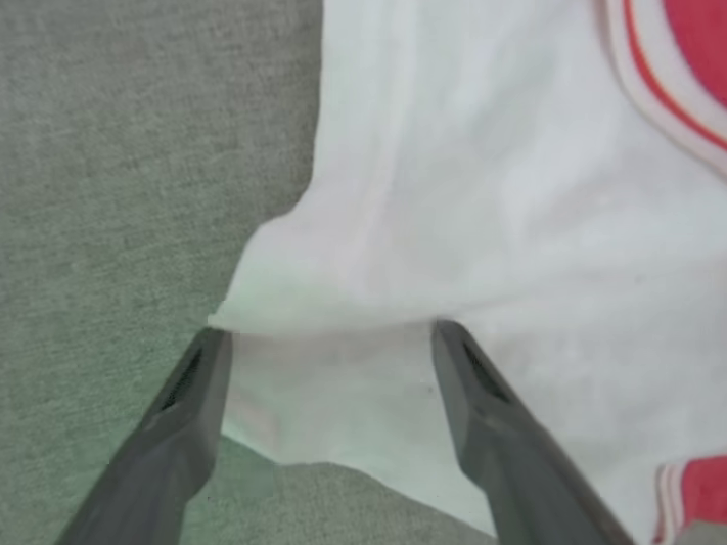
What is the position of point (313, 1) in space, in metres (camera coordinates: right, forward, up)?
(-0.011, 0.111, 0.061)

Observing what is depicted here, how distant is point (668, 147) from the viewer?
0.122 meters

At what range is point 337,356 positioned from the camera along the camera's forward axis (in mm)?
111

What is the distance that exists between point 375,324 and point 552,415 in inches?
1.91

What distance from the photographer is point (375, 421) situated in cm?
11.6

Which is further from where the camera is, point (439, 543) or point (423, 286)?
point (439, 543)

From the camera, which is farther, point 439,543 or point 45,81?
point 439,543

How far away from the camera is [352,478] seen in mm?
131

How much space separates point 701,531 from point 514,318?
9.8 centimetres

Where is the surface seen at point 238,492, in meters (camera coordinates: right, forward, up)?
(-0.032, 0.127, -0.056)

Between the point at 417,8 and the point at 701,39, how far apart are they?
0.218ft

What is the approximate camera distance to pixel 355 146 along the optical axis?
0.361 feet

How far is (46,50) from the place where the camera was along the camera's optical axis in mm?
104

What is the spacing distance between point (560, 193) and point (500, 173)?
0.015 meters

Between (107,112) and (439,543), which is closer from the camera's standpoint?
(107,112)

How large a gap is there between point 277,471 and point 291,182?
2.86 inches

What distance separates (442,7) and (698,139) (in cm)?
6.9

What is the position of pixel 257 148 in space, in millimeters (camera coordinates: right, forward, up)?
(-25, 117, 29)

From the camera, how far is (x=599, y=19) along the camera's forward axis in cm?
11.6

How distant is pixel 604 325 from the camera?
12.3cm

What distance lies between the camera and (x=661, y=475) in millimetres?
131
